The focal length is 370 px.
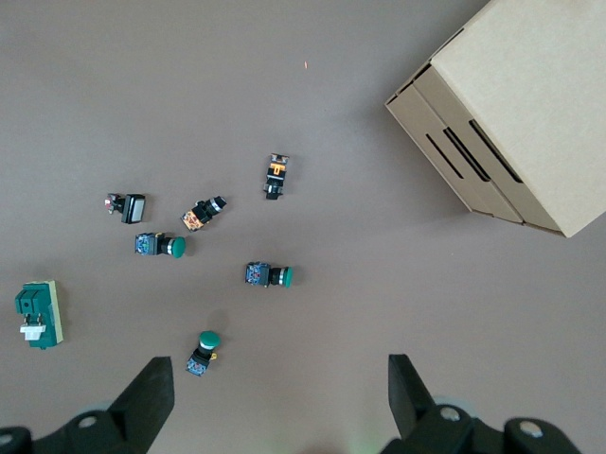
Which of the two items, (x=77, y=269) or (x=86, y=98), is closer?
(x=86, y=98)

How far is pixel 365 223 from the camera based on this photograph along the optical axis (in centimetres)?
64.7

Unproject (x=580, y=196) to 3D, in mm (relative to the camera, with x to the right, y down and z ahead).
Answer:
(291, -34, 383)

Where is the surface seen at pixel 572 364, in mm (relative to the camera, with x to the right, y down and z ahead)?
(500, 255, 680)

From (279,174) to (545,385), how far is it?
0.64 meters

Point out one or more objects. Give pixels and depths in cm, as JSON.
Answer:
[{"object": "green push button", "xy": [203, 352], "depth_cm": 66.8}]

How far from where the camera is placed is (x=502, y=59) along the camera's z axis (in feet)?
1.20

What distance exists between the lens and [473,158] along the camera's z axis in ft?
1.49

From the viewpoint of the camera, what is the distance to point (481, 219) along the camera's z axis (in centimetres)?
64.1

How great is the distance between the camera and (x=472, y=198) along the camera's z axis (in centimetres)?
58.1

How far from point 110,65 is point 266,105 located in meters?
0.27

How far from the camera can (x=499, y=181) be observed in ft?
1.44

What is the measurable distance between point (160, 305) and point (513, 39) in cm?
66.2

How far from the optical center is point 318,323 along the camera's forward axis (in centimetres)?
67.8

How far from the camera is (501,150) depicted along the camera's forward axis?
0.38 meters

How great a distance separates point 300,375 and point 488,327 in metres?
0.36

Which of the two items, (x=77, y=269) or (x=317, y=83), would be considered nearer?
(x=317, y=83)
